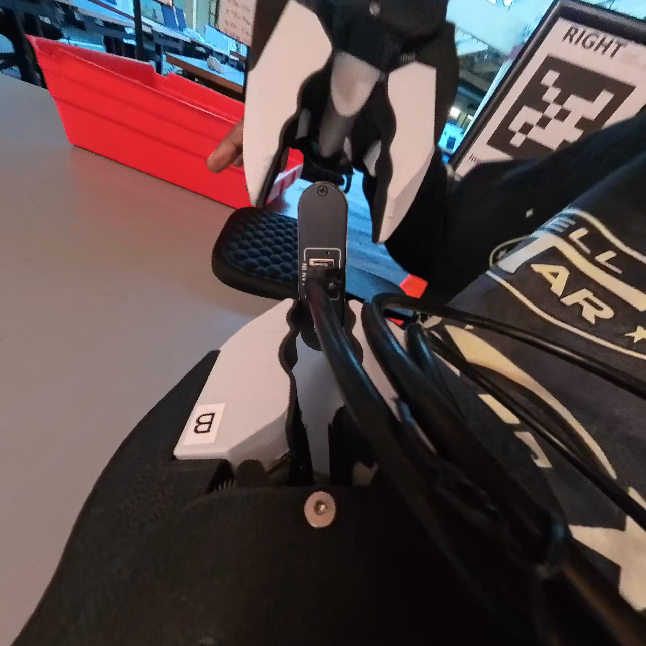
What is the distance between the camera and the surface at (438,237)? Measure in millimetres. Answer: The depth is 326 mm.
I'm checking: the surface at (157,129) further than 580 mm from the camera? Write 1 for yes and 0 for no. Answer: 0
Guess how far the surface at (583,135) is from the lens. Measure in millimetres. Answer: 477 mm or so.
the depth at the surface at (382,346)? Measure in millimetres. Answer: About 79 mm from the camera.
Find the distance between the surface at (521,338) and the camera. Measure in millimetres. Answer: Looks like 162 mm.
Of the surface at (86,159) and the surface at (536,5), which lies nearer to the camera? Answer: The nearer one is the surface at (86,159).
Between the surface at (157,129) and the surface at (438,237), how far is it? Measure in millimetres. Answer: The distance is about 370 mm.
